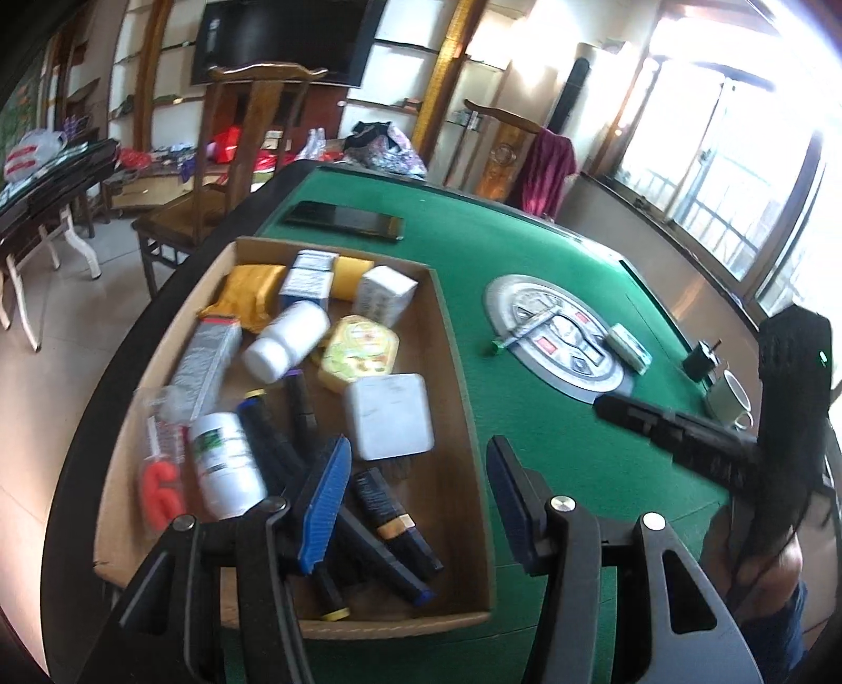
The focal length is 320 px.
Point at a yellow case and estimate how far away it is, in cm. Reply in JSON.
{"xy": [361, 353], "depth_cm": 22.2}
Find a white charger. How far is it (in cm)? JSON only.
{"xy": [390, 416], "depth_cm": 18.4}
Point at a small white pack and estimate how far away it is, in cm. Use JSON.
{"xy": [629, 348], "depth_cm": 36.6}
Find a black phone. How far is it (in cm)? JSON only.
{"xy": [342, 219], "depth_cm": 40.1}
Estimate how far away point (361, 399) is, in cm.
18.0
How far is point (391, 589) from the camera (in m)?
0.128
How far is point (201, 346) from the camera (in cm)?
18.1
